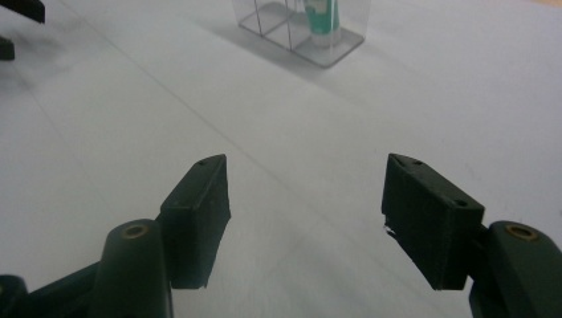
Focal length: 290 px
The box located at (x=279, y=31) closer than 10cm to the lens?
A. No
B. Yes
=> A
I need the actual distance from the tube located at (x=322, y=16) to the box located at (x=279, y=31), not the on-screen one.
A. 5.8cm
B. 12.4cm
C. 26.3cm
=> A
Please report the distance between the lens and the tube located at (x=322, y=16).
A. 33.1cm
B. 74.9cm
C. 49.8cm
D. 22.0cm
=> D
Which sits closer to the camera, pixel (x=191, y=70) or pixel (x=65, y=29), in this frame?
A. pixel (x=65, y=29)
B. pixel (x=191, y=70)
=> B
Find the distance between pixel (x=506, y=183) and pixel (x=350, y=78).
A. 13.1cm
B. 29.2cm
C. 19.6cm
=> A
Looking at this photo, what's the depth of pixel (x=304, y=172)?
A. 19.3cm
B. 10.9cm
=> A
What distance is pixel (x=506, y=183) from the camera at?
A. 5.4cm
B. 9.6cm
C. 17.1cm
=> C
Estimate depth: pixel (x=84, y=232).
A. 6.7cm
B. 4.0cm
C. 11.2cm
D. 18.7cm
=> D
